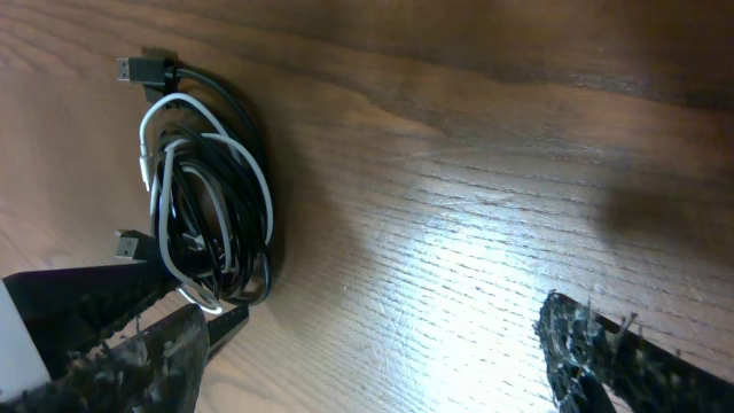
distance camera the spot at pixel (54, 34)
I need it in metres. 0.280 metres
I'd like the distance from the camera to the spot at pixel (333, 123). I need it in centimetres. 15.5 centimetres
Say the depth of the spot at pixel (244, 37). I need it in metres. 0.171 metres
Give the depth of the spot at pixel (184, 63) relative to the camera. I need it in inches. 7.9 inches
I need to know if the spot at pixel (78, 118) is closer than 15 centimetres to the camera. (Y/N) N
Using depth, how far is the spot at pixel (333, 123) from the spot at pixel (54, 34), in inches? 10.7 inches
